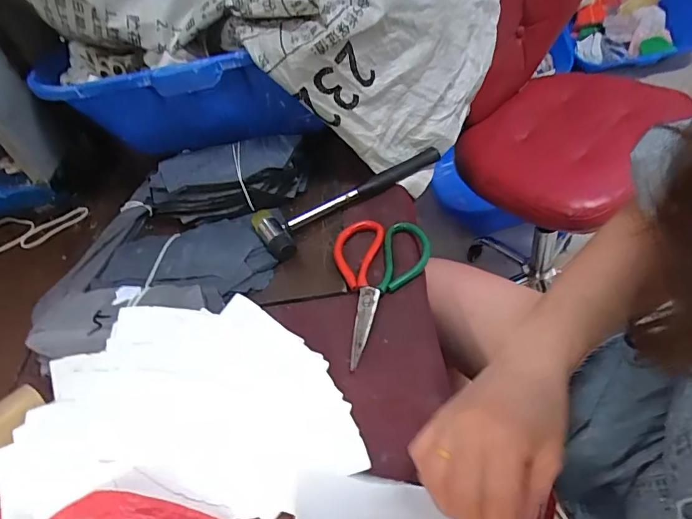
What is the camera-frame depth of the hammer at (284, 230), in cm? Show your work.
Edges: (270, 252), (432, 147)
Actual span parallel to the image plane ≈ 25.7 cm
Apparent span = sqrt((432 - 270)^2 + (252 - 147)^2) = 193 px
Focal length ≈ 460 px
Depth = focal length * actual span / apparent span = 460 * 25.7 / 193 = 61.3 cm
